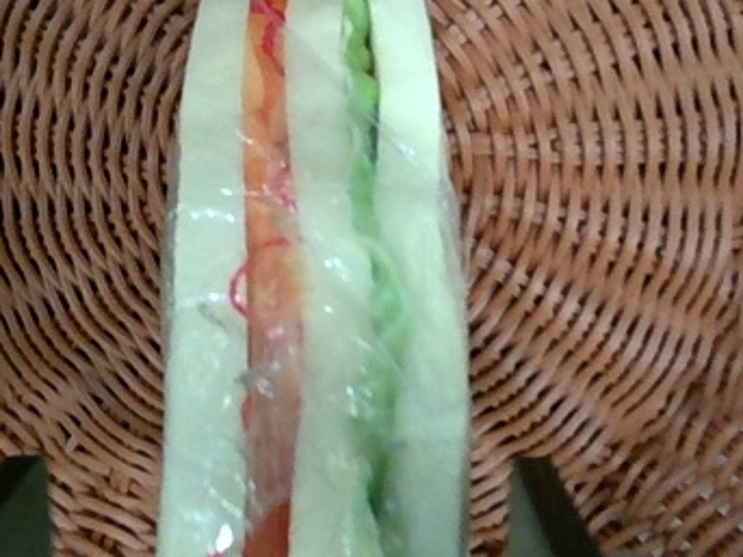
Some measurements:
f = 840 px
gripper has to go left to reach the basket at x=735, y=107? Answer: No
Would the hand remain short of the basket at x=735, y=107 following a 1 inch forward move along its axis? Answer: Yes
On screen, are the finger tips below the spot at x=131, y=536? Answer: No
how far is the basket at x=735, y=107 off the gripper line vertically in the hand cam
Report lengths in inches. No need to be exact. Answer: up by 3
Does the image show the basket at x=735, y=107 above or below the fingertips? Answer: Above
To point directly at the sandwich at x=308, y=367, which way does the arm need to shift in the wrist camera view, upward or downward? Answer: up
